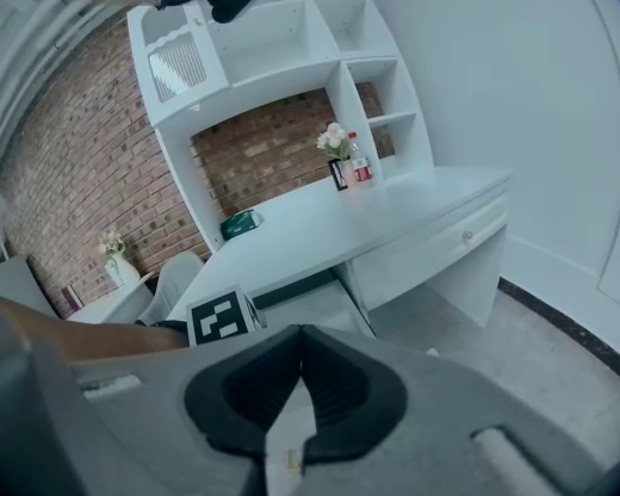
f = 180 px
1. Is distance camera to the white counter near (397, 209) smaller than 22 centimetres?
No.
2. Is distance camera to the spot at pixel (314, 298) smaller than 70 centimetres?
Yes.
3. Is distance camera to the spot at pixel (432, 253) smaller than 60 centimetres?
Yes.
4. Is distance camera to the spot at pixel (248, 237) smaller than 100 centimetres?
Yes.
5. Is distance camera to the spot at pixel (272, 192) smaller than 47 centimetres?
No.
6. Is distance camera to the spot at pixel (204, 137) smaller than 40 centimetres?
No.
